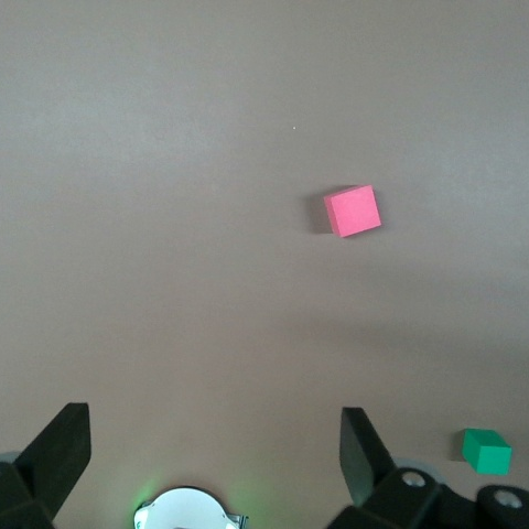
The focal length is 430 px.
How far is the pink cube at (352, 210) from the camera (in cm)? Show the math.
True size: about 6.6 cm
Edge pixels: (330, 217), (375, 205)
Apparent size = sqrt((375 - 330)^2 + (217 - 205)^2) = 47 px
Depth = focal length * true size / apparent size = 430 * 6.6 / 47 = 60.4 cm
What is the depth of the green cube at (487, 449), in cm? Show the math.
True size: about 7.1 cm
Edge pixels: (485, 473), (489, 429)
Apparent size = sqrt((489 - 485)^2 + (473 - 429)^2) = 44 px
Depth = focal length * true size / apparent size = 430 * 7.1 / 44 = 69.4 cm
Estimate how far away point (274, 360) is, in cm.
71.3
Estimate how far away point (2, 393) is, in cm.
74.4
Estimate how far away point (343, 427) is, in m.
0.16
